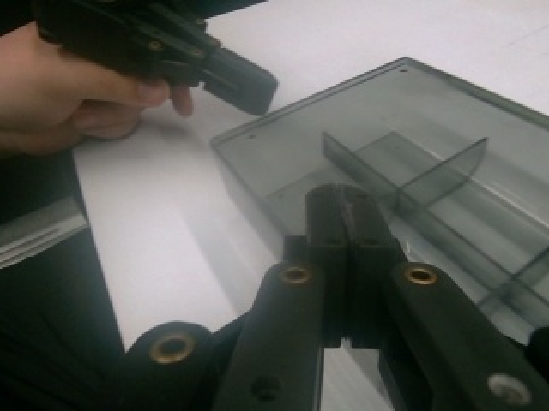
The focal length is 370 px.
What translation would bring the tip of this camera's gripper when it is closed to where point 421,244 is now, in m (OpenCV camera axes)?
(0.047, 0.009, 0.051)

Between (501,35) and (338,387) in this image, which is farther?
(501,35)

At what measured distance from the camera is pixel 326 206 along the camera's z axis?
0.319ft

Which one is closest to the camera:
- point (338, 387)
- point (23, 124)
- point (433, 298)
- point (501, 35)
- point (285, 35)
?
point (433, 298)

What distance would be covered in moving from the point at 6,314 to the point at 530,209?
0.348m

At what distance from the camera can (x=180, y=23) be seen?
0.214 meters

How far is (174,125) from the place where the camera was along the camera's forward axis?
0.926 feet

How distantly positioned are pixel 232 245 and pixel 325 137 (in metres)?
0.078

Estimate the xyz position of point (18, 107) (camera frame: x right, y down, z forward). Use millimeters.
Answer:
(-149, -58, 229)

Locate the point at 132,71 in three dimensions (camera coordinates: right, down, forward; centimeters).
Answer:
(-7.7, -7.3, 20.9)

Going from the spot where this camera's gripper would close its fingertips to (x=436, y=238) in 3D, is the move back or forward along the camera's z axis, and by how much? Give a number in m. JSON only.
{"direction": "forward", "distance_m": 0.050}

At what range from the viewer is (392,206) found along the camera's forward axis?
17.1 centimetres

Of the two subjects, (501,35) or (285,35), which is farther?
(285,35)

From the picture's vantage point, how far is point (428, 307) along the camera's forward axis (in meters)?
0.060

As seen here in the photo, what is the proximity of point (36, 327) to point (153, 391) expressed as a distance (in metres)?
0.278

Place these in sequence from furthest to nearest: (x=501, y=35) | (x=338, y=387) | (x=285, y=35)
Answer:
1. (x=285, y=35)
2. (x=501, y=35)
3. (x=338, y=387)

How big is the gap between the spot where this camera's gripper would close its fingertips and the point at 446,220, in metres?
0.094

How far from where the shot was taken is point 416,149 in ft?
0.715

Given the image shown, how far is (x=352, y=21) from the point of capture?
0.372m

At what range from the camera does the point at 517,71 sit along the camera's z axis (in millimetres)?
265

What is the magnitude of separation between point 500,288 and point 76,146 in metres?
0.281

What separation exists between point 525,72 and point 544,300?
0.201m

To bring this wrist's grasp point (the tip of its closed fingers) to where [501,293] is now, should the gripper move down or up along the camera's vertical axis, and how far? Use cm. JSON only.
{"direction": "down", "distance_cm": 2.6}

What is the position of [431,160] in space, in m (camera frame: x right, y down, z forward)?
(0.091, -0.026, 0.209)

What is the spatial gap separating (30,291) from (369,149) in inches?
10.81

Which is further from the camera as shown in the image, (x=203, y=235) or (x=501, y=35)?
(x=501, y=35)

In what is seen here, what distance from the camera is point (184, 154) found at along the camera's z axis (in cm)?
25.6
